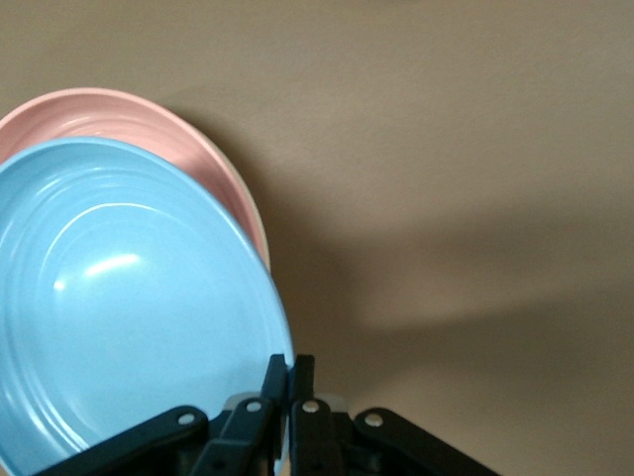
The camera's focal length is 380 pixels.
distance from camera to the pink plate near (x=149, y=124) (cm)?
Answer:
~21.3 centimetres
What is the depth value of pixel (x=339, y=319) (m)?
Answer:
~0.238 metres
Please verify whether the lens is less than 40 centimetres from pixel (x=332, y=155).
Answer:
yes
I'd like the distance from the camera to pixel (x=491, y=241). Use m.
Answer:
~0.217 metres
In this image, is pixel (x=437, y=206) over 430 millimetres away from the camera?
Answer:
no
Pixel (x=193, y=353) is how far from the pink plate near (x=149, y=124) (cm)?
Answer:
~12.9 centimetres
